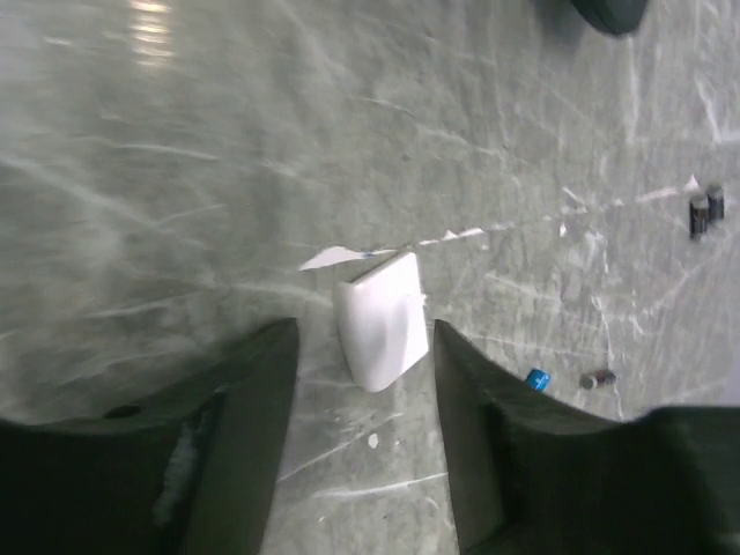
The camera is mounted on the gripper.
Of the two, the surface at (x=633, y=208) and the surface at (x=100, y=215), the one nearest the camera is the surface at (x=100, y=215).
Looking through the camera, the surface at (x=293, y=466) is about 17 centimetres away.
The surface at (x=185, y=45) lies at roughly 11 centimetres from the camera.
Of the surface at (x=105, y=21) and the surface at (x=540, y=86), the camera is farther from the surface at (x=540, y=86).
